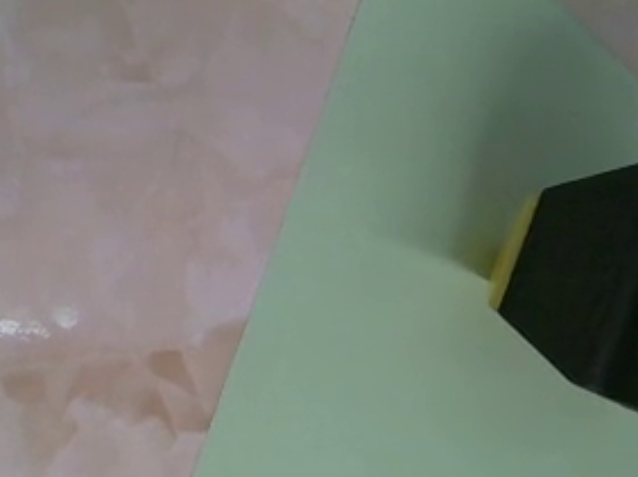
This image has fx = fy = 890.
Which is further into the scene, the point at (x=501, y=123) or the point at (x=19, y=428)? the point at (x=501, y=123)
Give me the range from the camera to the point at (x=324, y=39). 0.244 meters
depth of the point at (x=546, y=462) 0.306 meters
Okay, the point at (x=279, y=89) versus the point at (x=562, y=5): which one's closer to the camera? the point at (x=279, y=89)
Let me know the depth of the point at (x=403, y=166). 0.264 meters
